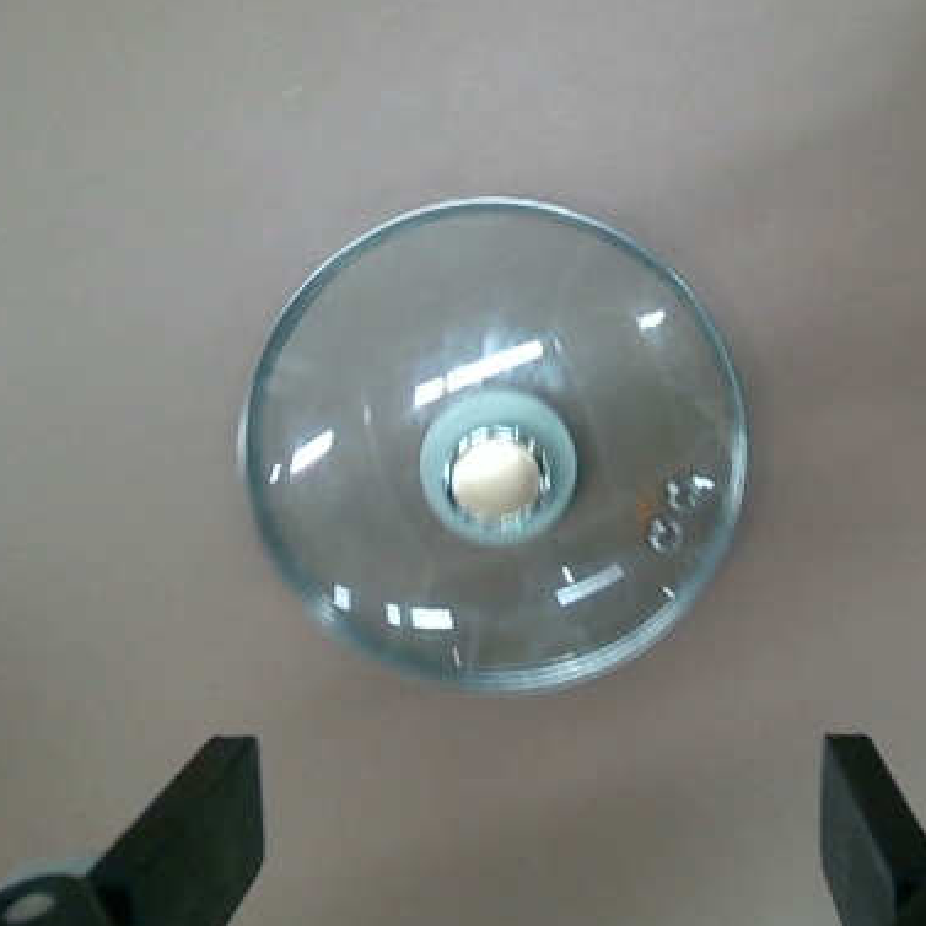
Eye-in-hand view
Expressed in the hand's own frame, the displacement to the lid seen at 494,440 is 1 inch to the left, 1 inch up and 10 inches forward.
